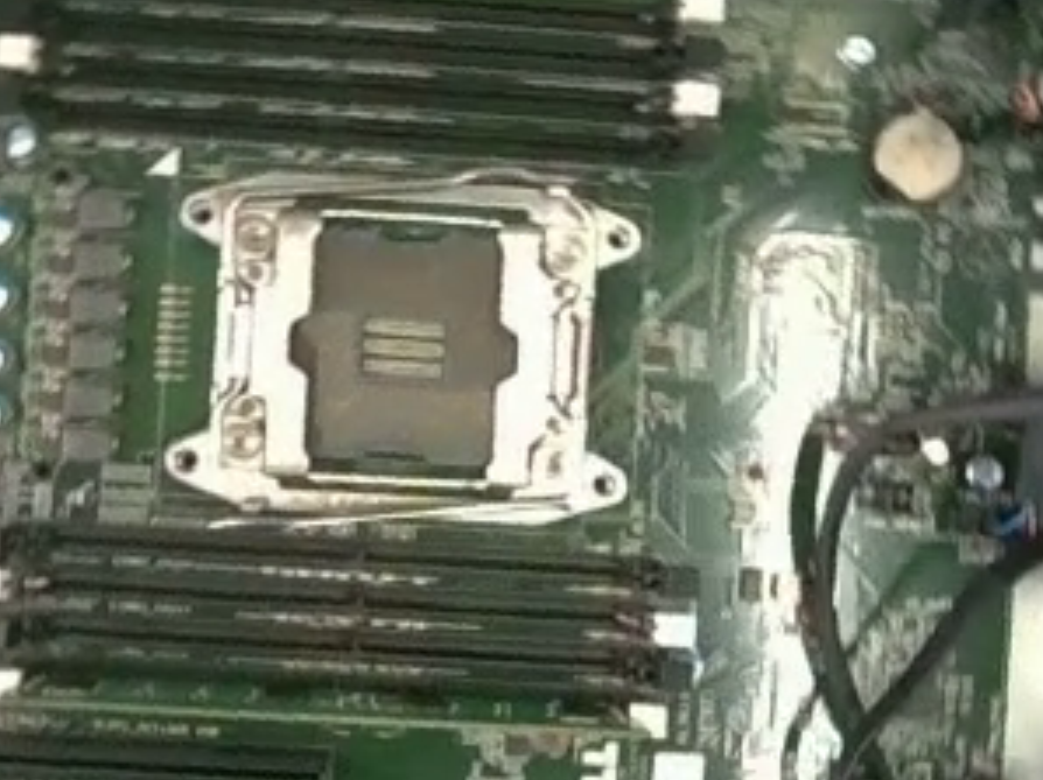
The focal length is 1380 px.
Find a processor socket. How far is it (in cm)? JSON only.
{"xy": [400, 351], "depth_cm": 31.3}
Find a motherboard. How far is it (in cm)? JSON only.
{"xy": [239, 383], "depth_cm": 31.1}
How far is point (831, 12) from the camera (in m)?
0.320
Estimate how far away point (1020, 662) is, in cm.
32.9
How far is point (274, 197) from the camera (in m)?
0.313
